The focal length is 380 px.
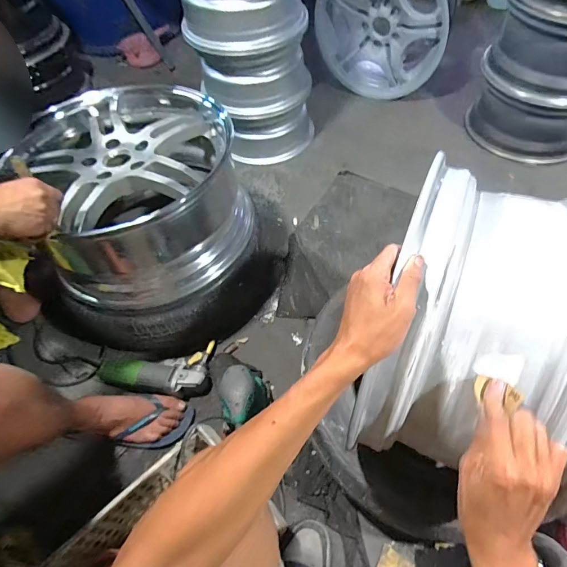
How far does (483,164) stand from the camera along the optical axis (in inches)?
46.28

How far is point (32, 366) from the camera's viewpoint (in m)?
1.021

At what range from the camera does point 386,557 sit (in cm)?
64.3

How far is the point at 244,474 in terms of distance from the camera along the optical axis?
320mm

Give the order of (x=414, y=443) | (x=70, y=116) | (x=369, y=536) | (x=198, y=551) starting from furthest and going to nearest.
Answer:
(x=70, y=116) > (x=369, y=536) > (x=414, y=443) > (x=198, y=551)

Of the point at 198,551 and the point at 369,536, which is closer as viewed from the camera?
the point at 198,551

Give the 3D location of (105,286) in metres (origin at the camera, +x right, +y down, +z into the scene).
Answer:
(-0.380, 0.011, 0.865)

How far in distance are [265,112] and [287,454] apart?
1.198m

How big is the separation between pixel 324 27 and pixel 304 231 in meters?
0.820

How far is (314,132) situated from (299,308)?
2.395ft

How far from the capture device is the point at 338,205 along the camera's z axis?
3.823 ft

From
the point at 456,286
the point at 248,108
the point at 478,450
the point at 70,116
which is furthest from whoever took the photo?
the point at 248,108

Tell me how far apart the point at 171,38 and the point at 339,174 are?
1287mm

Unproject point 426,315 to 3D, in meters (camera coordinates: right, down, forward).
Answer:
(0.149, 0.033, 0.371)

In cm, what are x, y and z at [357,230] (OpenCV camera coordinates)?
(22.8, -15.5, 110.3)

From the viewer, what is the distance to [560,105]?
3.552 ft

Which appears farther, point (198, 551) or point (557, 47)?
point (557, 47)

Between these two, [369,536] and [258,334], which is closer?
[369,536]

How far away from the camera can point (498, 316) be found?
0.363 metres

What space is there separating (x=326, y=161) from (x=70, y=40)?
1.176 m

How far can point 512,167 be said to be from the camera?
114.4 cm

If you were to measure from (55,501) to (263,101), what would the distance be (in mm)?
1231

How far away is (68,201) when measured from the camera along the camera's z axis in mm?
753
